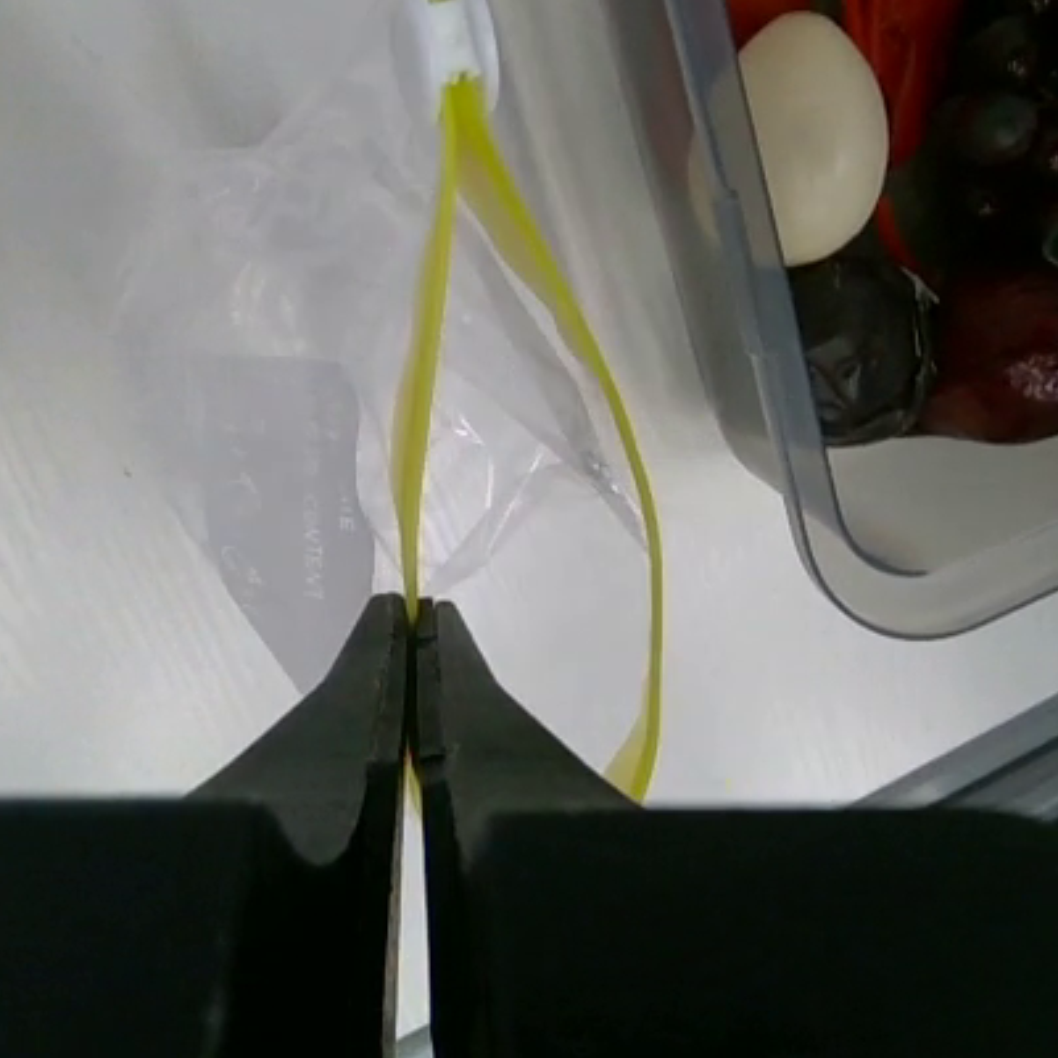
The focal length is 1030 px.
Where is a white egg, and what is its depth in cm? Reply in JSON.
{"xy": [819, 114], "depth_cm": 24.5}
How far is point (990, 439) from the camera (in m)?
0.288
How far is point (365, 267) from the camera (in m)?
0.269
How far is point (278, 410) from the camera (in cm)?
27.8
